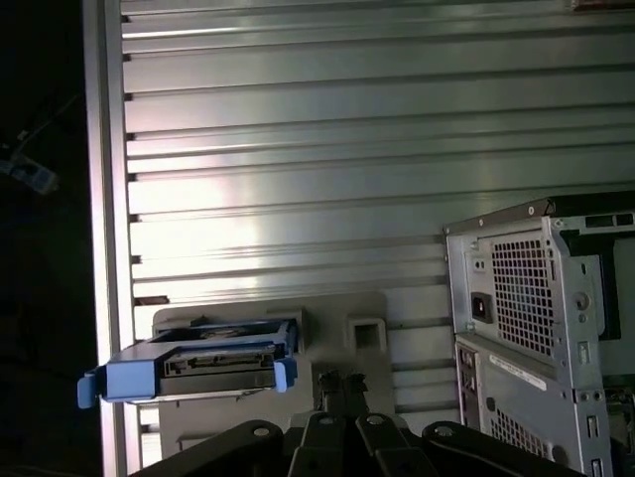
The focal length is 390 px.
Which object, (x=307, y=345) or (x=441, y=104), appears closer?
(x=307, y=345)

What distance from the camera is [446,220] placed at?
380 millimetres

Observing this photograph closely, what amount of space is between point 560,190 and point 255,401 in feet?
1.171

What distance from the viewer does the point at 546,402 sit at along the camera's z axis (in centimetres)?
22.7

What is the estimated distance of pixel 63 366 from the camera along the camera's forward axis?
3.783 feet

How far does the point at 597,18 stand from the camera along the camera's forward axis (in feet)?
1.288

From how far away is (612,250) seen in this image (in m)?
0.210

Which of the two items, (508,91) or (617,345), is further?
(508,91)

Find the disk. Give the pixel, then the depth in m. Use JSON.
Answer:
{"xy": [213, 363], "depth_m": 0.218}

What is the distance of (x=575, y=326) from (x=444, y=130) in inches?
9.35

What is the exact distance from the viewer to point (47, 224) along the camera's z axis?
1.168 m

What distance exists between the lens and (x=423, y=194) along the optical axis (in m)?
0.380

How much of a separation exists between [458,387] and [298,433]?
29.0 centimetres

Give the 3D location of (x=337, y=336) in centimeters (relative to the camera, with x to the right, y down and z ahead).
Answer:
(1.9, 8.7, 36.6)

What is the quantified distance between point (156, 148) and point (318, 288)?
20.7 centimetres

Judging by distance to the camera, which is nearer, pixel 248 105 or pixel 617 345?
pixel 617 345

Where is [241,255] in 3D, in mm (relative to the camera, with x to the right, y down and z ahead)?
(-72, 12, 374)

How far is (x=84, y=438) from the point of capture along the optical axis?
1.153m
